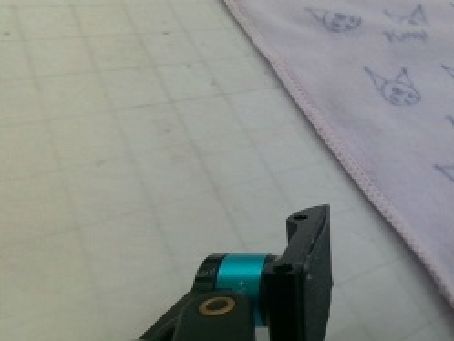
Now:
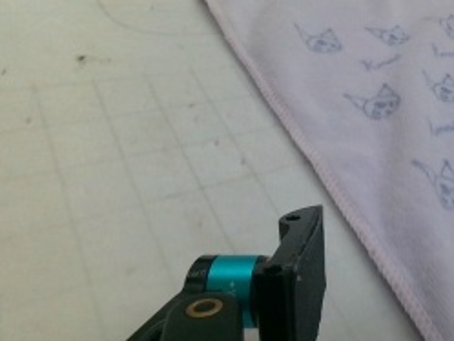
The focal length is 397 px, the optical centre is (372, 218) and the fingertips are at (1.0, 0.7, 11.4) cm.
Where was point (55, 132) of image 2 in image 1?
[33, 45]
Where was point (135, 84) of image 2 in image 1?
[112, 11]
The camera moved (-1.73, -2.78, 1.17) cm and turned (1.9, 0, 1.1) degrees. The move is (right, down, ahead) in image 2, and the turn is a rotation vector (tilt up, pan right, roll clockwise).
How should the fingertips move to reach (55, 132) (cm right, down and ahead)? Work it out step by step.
In image 1: (33, 45)
Lens distortion: small
Without the rotation = (33, 45) rotated by (-1.9, 0, -1.1) degrees = (34, 67)
Shift in y = 67 - 132 = -65 px
Pixels from centre = 67 - 218 = -151 px
Depth = (focal length * move down - pixels from centre * move ahead) / shift = (397 * (-2.78) - (-151) * 1.17) / (-65) = (-1103.66 - (-176.67)) / (-65) = -926.99 / (-65) = 14.3 cm
Right of the camera ~ -11.6 cm
Down from the camera ~ -3.1 cm
Offset = (right, down, depth) - fingertips = (-11.6, -3.1, 14.3) - (1.0, 0.7, 11.4) = (-12.6, -3.8, 2.9) cm
Between the fingers? no
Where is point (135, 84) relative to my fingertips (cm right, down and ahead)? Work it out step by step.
In image 1: (112, 11)
Lens distortion: small
Without the rotation = (112, 11) rotated by (-1.9, 0, -1.1) degrees = (112, 32)
Shift in y = 32 - 84 = -52 px
Pixels from centre = 32 - 218 = -186 px
Depth = (focal length * move down - pixels from centre * move ahead) / shift = (397 * (-2.78) - (-186) * 1.17) / (-52) = (-1103.66 - (-217.62)) / (-52) = -886.04 / (-52) = 17.0 cm
Right of the camera = (x - centre x) * depth / focal length = (135 - 372) * 17.0 / 397 = -10.1 cm
Down from the camera = (y - centre y) * depth / focal length = (84 - 218) * 17.0 / 397 = -5.7 cm
Offset = (right, down, depth) - fingertips = (-10.1, -5.7, 17.0) - (1.0, 0.7, 11.4) = (-11.1, -6.4, 5.6) cm
Between the fingers? no
